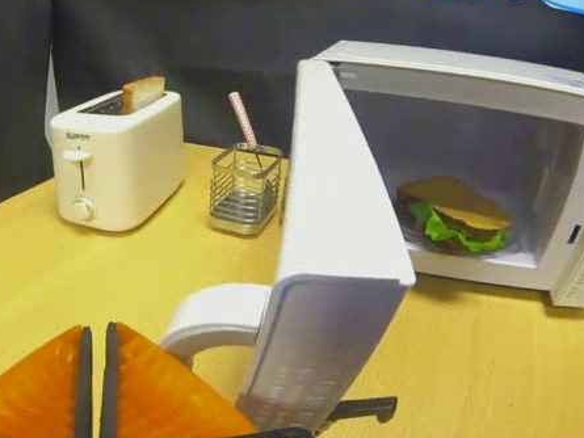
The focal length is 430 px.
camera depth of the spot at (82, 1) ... 77 cm
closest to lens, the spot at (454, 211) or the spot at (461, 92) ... the spot at (461, 92)
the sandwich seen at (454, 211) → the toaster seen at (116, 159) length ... 38 cm
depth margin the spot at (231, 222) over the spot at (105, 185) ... 7 cm
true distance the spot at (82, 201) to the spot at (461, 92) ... 44 cm
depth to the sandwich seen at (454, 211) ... 43 cm
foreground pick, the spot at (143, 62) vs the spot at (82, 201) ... the spot at (82, 201)
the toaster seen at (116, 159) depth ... 45 cm
